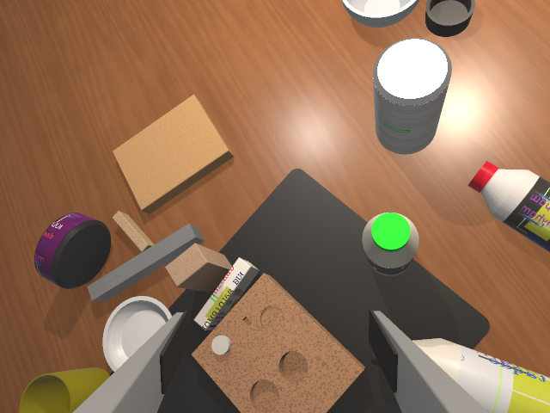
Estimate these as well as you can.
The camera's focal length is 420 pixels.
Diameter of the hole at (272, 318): 0.03 metres
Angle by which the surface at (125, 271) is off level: 0 deg
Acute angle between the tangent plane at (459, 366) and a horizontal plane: 24 deg
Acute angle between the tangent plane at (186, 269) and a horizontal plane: 0 deg
